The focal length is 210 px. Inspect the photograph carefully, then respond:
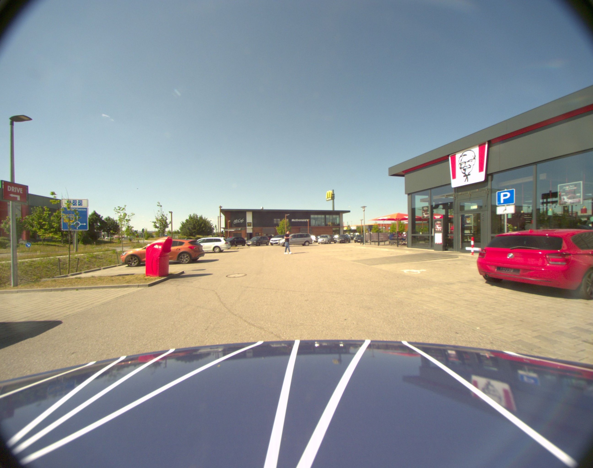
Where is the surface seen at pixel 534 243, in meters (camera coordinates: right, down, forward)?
(5.24, 0.15, 4.62)

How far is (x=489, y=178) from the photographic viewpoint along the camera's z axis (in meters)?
10.5

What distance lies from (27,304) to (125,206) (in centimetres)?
1628

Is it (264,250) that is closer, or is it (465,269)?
(465,269)

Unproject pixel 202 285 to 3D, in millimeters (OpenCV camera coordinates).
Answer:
(-3279, 1691, 7191)

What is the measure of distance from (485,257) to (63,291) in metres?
12.6

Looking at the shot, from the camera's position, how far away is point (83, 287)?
709 centimetres

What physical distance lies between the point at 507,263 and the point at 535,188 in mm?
7112

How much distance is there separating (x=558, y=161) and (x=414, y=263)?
6.59 m

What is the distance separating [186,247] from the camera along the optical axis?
12079 millimetres

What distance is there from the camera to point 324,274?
826 cm

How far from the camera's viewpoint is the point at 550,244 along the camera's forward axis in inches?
174

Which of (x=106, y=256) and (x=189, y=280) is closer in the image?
(x=189, y=280)

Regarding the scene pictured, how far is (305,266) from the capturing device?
409 inches

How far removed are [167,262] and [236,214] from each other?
55.8m

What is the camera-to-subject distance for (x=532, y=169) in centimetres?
885

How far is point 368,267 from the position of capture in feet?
30.5

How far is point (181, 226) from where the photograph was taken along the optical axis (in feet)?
146

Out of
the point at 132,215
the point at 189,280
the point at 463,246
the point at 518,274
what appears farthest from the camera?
the point at 132,215

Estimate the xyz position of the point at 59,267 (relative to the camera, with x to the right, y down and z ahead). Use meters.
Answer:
(-18.06, 2.36, 15.81)

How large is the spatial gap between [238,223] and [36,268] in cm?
4792

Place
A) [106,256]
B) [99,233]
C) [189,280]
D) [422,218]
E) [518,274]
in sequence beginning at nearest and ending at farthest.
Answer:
[518,274]
[189,280]
[106,256]
[99,233]
[422,218]

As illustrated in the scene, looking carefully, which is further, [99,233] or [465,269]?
[99,233]
